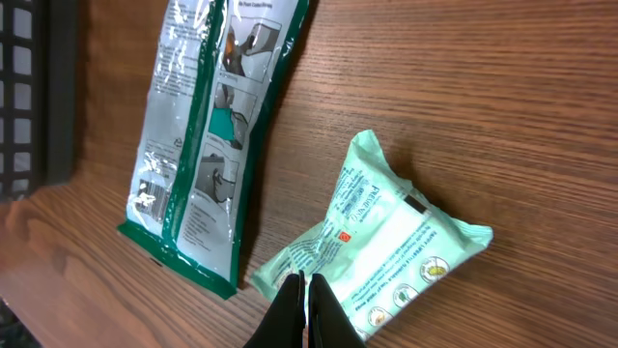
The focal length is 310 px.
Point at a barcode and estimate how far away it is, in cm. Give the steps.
Position in the image: (153, 194)
Edge pixels: (147, 215), (155, 185)
Size in pixels = sqrt((155 - 147)^2 + (215 - 185)^2) = 31 px
Real size ≈ 2.9 cm
Distance from the camera = focal length * real size / size in pixels = 310 * 2.9 / 31 = 29.0 cm
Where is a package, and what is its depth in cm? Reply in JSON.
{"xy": [228, 39], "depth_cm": 22.2}
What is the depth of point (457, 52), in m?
0.160
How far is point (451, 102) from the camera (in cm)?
16.2
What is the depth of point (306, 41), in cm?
20.4
